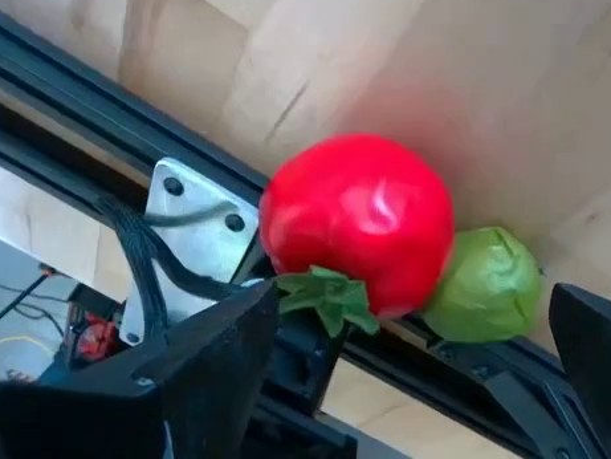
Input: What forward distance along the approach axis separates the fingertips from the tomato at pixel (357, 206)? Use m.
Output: Approximately 0.034m
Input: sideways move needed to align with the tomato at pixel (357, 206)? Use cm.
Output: 1.2cm left
